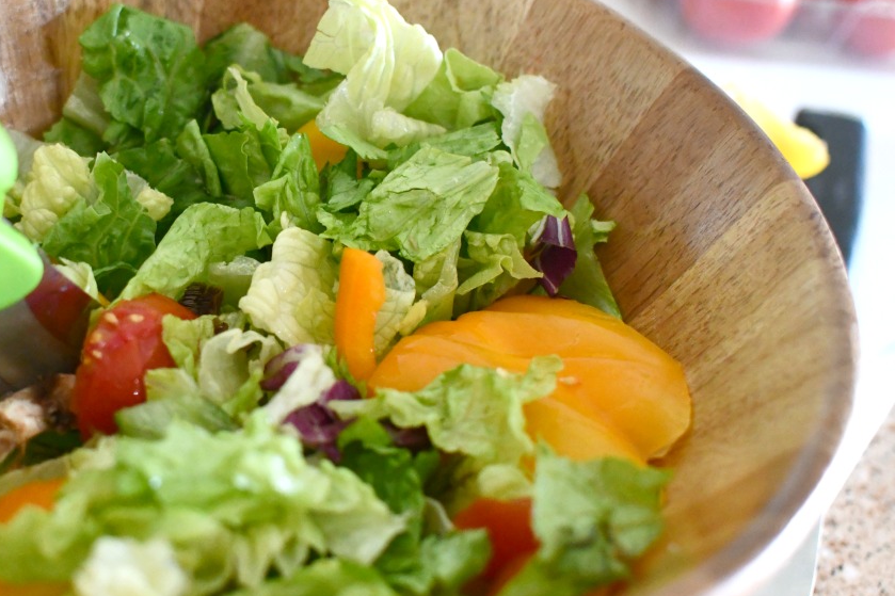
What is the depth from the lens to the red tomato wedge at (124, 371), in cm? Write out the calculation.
Opposite edges: (174, 300), (82, 437)
True span across the view ≈ 3.8 cm
Span in pixels = √((174 − 82)² + (437 − 300)²) = 165 px
Focal length ≈ 1880 px
Distance = focal length × true span ÷ span in pixels = 1880 × 3.8 ÷ 165 = 43.3 cm
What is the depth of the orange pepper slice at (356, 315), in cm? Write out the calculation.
Opposite edges: (370, 253), (355, 381)
True span across the view ≈ 3.0 cm
Span in pixels = √((370 − 355)² + (381 − 253)²) = 129 px
Distance = focal length × true span ÷ span in pixels = 1880 × 3.0 ÷ 129 = 43.7 cm
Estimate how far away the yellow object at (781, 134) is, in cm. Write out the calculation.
Opposite edges: (732, 86), (811, 178)
True span across the view ≈ 3.5 cm
Span in pixels = √((811 − 732)² + (178 − 86)²) = 121 px
Distance = focal length × true span ÷ span in pixels = 1880 × 3.5 ÷ 121 = 54.4 cm
